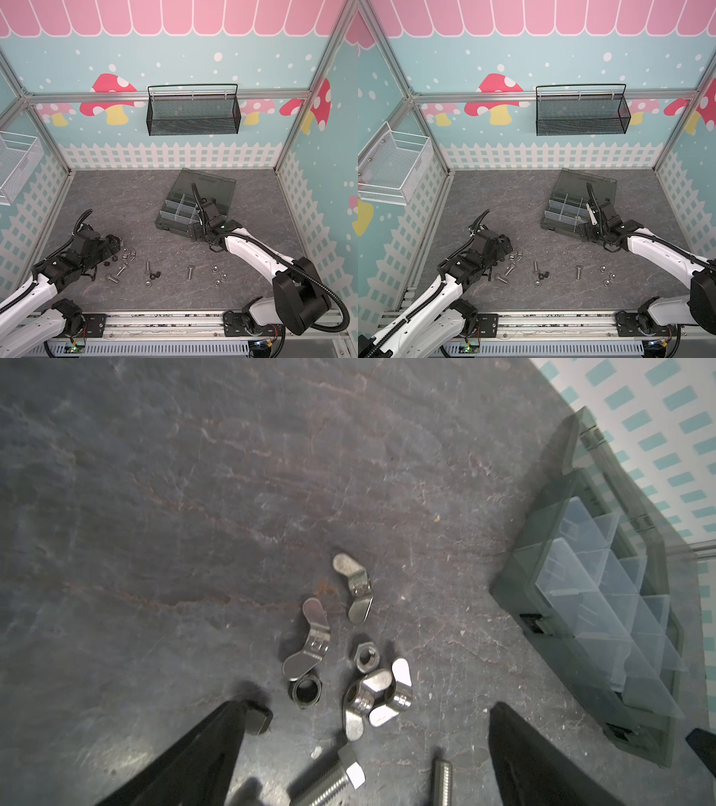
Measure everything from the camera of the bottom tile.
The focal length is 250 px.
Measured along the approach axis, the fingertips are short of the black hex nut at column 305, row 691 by 2.5 inches.
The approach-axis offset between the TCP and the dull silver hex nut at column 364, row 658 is 3.7 inches.
